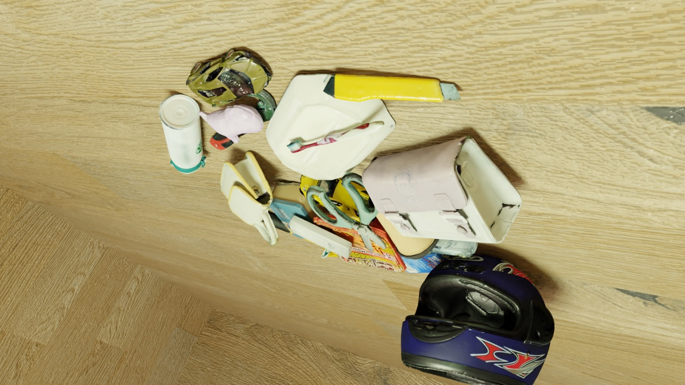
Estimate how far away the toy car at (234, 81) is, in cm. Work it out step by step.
Opposite edges: (190, 90), (263, 61)
Physical size parallel to the image plane: about 11.4 cm
Size in pixels = sqrt((263 - 190)^2 + (90 - 61)^2) = 79 px
Focal length: about 490 px
Distance from the camera = focal length * physical size / size in pixels = 490 * 11.4 / 79 = 70.7 cm
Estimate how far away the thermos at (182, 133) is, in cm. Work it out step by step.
Opposite edges: (175, 94), (193, 172)
Physical size parallel to the image plane: about 15.1 cm
Size in pixels = sqrt((193 - 175)^2 + (172 - 94)^2) = 80 px
Distance from the camera = focal length * physical size / size in pixels = 490 * 15.1 / 80 = 92.5 cm
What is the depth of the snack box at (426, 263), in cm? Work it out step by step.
Opposite edges: (403, 262), (445, 257)
Physical size parallel to the image plane: about 9.3 cm
Size in pixels = sqrt((445 - 403)^2 + (262 - 257)^2) = 42 px
Distance from the camera = focal length * physical size / size in pixels = 490 * 9.3 / 42 = 108.5 cm
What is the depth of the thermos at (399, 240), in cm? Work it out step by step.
Opposite edges: (376, 216), (435, 244)
Physical size parallel to the image plane: about 11.5 cm
Size in pixels = sqrt((435 - 376)^2 + (244 - 216)^2) = 65 px
Distance from the camera = focal length * physical size / size in pixels = 490 * 11.5 / 65 = 86.7 cm
